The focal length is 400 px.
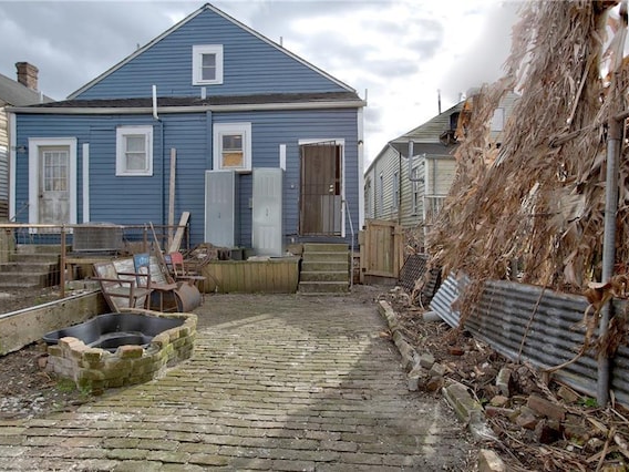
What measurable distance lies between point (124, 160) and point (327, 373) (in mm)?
9589

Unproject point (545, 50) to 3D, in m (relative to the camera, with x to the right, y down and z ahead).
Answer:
(2.20, -1.77, 3.86)

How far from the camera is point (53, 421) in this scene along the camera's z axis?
118 inches

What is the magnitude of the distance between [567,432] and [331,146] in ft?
29.3

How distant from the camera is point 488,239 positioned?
4143 millimetres

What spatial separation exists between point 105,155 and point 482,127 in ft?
32.9

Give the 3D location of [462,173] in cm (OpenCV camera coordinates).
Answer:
(184, -78, 504)

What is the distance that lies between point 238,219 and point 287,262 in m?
2.60

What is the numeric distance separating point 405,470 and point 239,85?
1114 centimetres

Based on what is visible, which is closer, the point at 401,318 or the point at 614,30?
the point at 614,30

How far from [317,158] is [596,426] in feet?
29.4

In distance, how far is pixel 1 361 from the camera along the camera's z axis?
413cm

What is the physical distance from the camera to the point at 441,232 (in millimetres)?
4603

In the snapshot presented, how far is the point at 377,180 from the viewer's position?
2293cm

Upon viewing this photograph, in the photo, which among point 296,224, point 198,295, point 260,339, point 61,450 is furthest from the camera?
point 296,224

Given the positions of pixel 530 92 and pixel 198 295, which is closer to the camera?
pixel 530 92

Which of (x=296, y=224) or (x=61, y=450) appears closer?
(x=61, y=450)

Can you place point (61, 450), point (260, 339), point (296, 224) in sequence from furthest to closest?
point (296, 224) > point (260, 339) > point (61, 450)

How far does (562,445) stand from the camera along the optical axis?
8.37 ft

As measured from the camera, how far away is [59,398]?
133 inches

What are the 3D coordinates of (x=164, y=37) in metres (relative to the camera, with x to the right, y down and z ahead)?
(-4.36, -5.78, 11.63)

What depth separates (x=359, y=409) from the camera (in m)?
3.21

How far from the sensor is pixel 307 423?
297 cm
